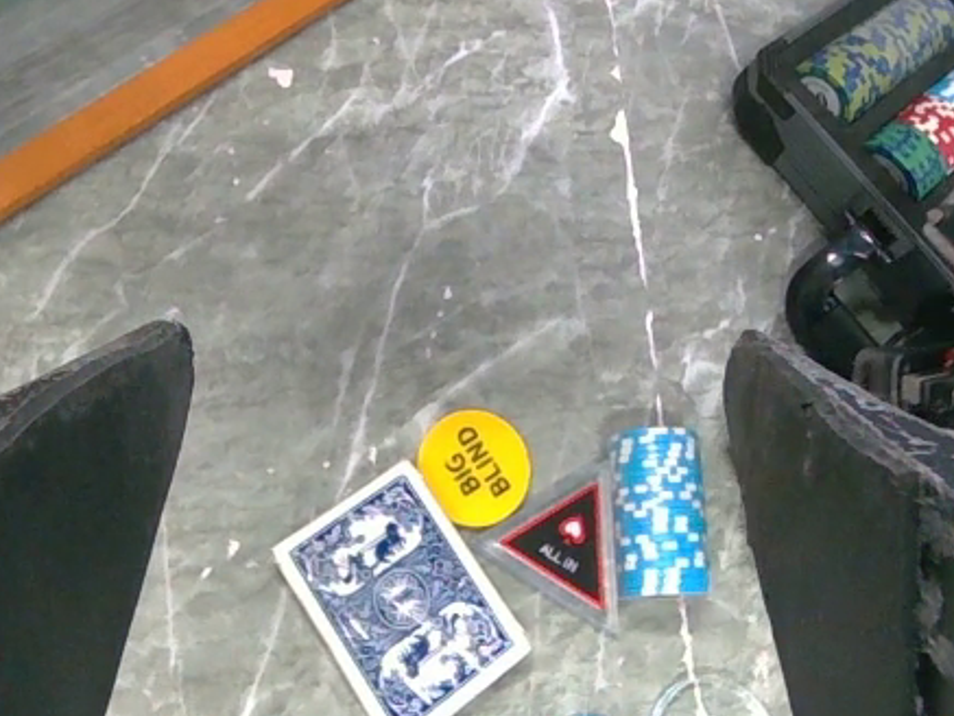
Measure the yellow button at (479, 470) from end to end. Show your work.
Real span ≈ 5.0 cm
Endpoints: (446, 415), (508, 516)
Span in pixels = √((508 − 446)² + (516 − 415)²) = 119 px
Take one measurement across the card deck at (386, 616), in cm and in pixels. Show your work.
Real span ≈ 6.3 cm
Endpoints: (335, 651), (473, 560)
Span in pixels = √((473 − 335)² + (651 − 560)²) = 165 px
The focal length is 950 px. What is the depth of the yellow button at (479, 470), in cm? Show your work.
Distance = focal length × real span ÷ span in pixels = 950 × 5.0 ÷ 119 = 39.9 cm
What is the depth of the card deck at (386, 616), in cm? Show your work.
Distance = focal length × real span ÷ span in pixels = 950 × 6.3 ÷ 165 = 36.3 cm
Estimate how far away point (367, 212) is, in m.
0.449
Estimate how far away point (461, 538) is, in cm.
39.9
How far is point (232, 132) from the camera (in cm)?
44.7
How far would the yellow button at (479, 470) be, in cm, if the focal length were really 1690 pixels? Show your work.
Distance = focal length × real span ÷ span in pixels = 1690 × 5.0 ÷ 119 = 71.0 cm
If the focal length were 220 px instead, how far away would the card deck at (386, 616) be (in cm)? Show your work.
Distance = focal length × real span ÷ span in pixels = 220 × 6.3 ÷ 165 = 8.4 cm
